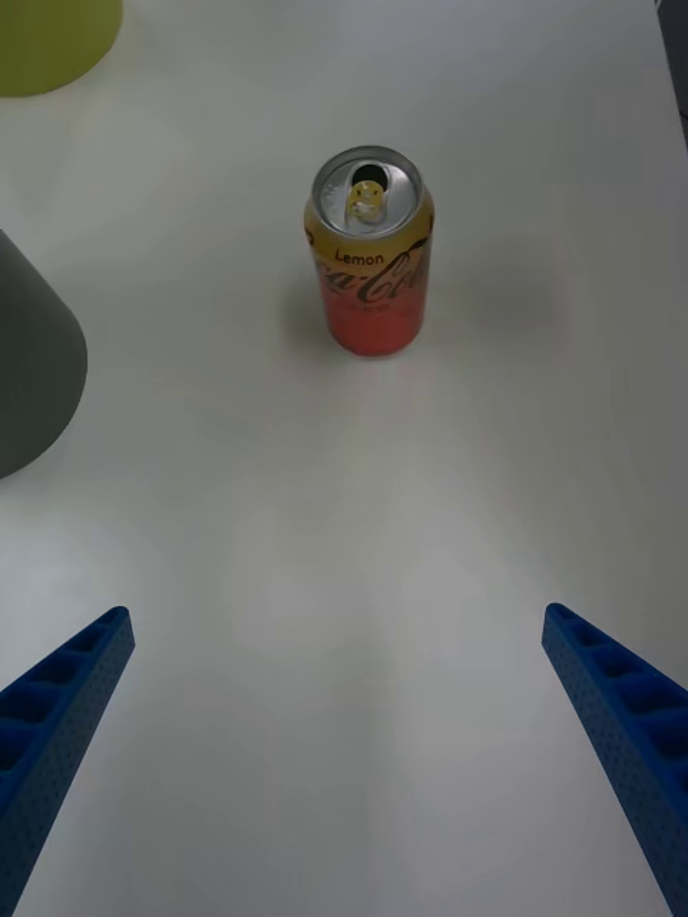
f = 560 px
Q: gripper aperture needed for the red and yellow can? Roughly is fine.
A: Measured across, the red and yellow can comes to 6cm.
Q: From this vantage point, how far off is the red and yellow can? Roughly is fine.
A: The red and yellow can appears at a camera distance of 26cm.
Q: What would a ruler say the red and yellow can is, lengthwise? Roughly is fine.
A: At full length, the red and yellow can measures close to 12cm.
